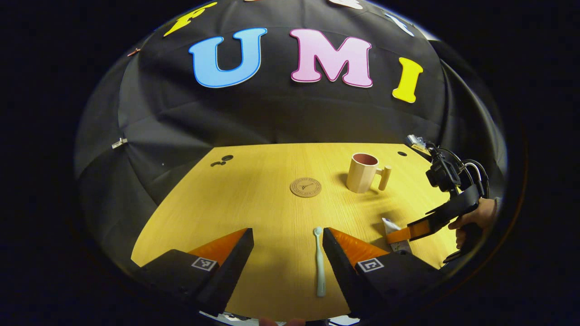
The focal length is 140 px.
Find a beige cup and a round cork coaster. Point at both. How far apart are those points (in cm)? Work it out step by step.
Beige cup: pixel (363, 171), depth ≈ 33.7 cm
Round cork coaster: pixel (305, 186), depth ≈ 42.0 cm
Difference across the image ≈ 15.3 cm
Depth difference = 42.0 − 33.7 = 8.3 cm
Distance = √(difference across the image² + depth difference²) = √(15.3² + 8.3²) = 17.4 cm
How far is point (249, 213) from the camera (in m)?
0.327
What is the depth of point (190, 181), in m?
0.440
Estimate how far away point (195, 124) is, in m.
0.545
